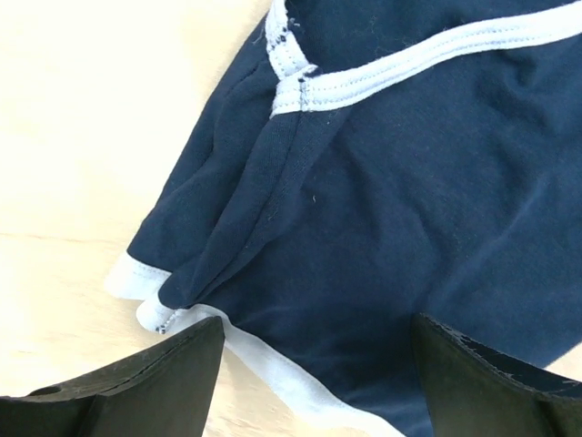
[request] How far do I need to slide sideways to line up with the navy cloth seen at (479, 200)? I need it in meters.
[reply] right 0.056 m
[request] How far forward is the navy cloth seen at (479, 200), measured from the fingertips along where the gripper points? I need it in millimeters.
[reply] 18 mm
